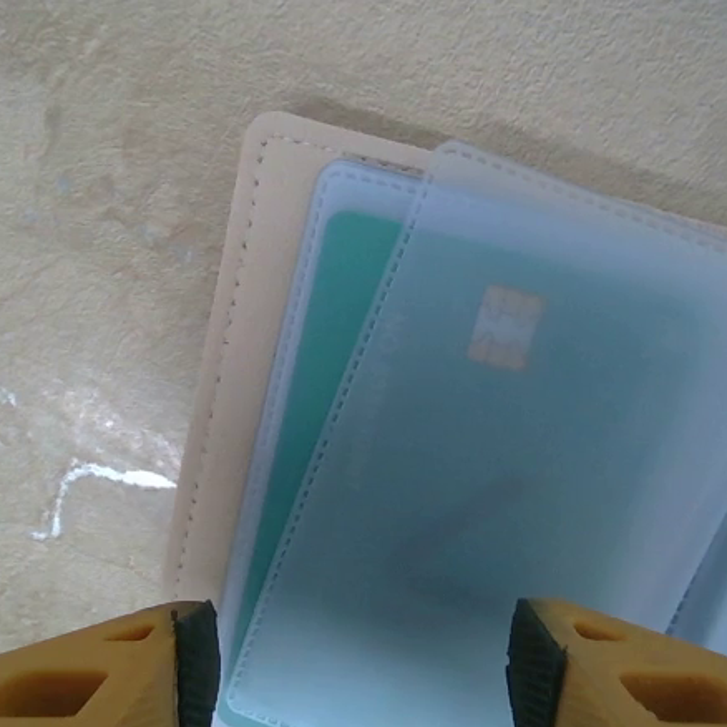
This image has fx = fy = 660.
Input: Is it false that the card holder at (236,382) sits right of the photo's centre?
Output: yes
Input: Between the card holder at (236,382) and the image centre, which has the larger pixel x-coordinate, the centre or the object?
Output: the centre
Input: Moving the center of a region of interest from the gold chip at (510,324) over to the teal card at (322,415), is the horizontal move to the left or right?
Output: left
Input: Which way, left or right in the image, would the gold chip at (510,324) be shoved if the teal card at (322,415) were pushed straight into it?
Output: right
